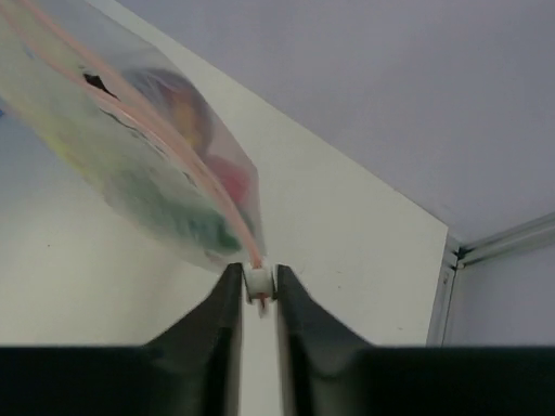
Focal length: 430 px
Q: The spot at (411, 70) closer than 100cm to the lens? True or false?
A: true
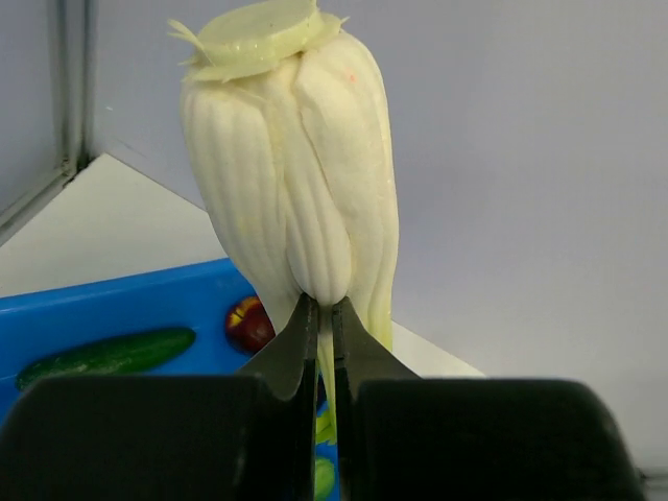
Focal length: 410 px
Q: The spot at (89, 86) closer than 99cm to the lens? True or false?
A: true
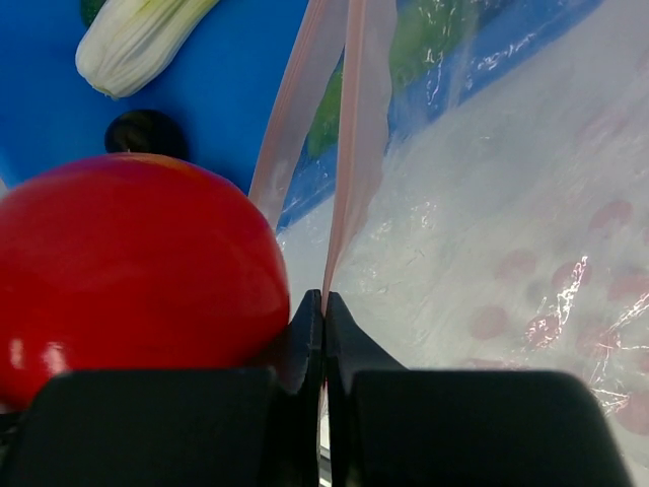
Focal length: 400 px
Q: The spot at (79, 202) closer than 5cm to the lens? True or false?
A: false
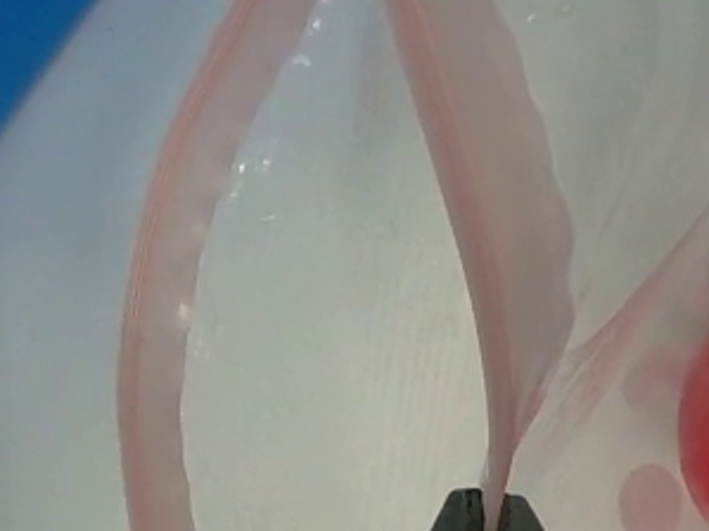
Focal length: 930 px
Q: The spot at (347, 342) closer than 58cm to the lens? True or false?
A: true
